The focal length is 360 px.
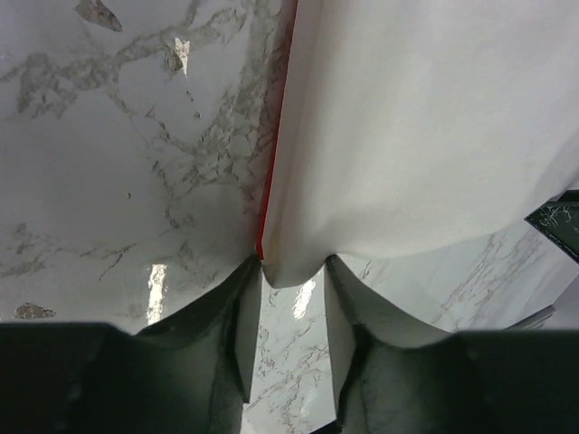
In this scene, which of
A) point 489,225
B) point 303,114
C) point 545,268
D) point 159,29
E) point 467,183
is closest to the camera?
point 159,29

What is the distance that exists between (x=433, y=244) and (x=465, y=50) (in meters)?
0.097

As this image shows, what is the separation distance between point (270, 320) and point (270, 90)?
0.386ft

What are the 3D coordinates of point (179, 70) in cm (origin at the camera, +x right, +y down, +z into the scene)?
(-3.1, -3.9, 9.4)

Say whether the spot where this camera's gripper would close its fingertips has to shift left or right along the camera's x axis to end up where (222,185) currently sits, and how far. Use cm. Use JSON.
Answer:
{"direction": "left", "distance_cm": 2.3}

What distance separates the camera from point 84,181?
0.097 metres

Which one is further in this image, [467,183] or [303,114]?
[467,183]

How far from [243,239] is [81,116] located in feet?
0.234

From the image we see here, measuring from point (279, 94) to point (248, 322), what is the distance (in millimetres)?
71

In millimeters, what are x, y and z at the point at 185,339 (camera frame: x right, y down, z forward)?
(-20, 22, 65)

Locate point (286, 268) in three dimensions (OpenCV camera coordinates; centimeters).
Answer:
(-0.3, 2.1, 14.8)

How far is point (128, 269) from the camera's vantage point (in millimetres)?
120

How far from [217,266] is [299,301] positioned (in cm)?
6.2

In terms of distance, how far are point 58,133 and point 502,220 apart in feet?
0.701

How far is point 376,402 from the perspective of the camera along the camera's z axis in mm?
61

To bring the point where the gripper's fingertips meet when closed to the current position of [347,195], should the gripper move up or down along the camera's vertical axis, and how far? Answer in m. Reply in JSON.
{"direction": "up", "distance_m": 0.028}

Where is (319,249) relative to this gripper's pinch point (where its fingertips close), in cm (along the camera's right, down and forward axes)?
(1.2, -0.6, 0.0)

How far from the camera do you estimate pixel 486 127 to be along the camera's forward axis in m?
0.156

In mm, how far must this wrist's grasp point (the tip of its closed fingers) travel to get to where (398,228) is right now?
56

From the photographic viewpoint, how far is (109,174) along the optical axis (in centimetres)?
9.9

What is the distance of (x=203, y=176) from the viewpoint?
0.115 m

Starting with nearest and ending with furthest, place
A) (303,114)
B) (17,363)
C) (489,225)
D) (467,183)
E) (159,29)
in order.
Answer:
(17,363) → (159,29) → (303,114) → (467,183) → (489,225)

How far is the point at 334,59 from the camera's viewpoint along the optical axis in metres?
0.105

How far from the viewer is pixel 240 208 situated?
13.1 cm

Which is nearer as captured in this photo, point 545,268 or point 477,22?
point 477,22

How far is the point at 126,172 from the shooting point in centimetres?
10.1

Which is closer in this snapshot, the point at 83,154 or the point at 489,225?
the point at 83,154
